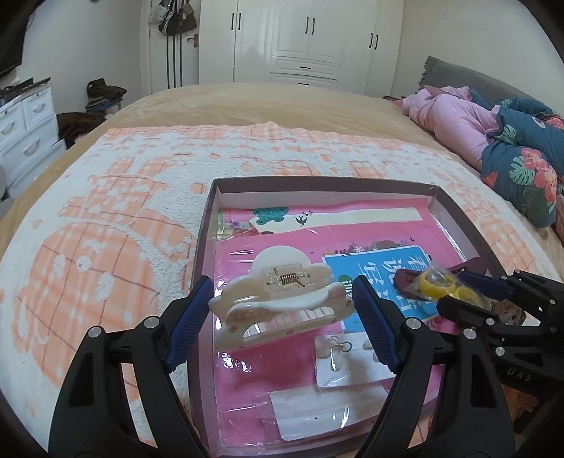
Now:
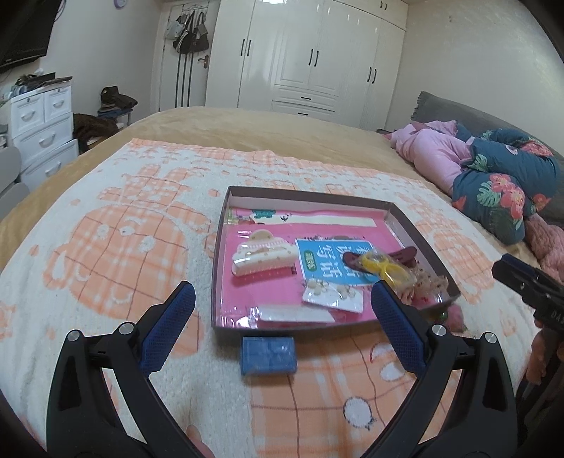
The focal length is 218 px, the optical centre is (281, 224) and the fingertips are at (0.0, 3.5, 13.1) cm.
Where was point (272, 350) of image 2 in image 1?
out of view
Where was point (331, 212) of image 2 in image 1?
[365, 204]
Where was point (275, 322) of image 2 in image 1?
[304, 439]
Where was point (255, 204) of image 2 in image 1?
[256, 201]
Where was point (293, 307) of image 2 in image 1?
[333, 402]
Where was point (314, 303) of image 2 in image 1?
[362, 383]
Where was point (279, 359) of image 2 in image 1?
out of view
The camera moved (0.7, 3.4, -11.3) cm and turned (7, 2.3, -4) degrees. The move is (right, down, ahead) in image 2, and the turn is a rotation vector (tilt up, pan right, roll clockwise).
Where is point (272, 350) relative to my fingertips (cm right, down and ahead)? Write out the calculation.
In image 1: out of view, so can't triangulate
Estimated depth ≈ 14.6 cm
Right of the camera ≈ -0.7 cm
Down from the camera ≈ 9.7 cm
Offset = (right, down, depth) − fingertips = (-0.7, 9.7, 14.6) − (0.0, 3.5, 13.1) = (-0.7, 6.2, 1.5) cm
Between the fingers? no
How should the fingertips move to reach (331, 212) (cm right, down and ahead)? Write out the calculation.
In image 1: (365, 204)
Lens distortion: too large to triangulate
Estimated depth ≈ 36.6 cm
Right of the camera = (x − centre x) × depth / focal length = (331 − 281) × 36.6 / 218 = 8.4 cm
Down from the camera = (y − centre y) × depth / focal length = (212 − 224) × 36.6 / 218 = -2.0 cm
Offset = (right, down, depth) − fingertips = (8.4, -2.0, 36.6) − (0.0, 3.5, 13.1) = (8.4, -5.5, 23.5) cm
Between the fingers? no
